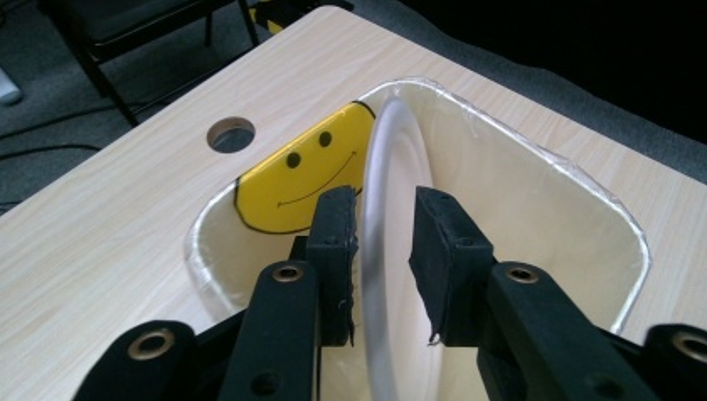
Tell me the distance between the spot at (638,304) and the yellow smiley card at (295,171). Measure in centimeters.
About 30 centimeters
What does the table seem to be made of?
Light wood or wood laminate
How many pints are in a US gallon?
8 pints
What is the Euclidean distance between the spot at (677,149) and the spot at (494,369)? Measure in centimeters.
About 145 centimeters
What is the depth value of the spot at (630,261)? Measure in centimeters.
About 16 centimeters
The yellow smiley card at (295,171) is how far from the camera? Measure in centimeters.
About 19 centimeters
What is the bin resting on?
A light wood-look tabletop
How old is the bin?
I can't tell the bin's age from a photo.
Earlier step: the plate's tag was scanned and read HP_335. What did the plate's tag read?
The plate's tag read HP_335.
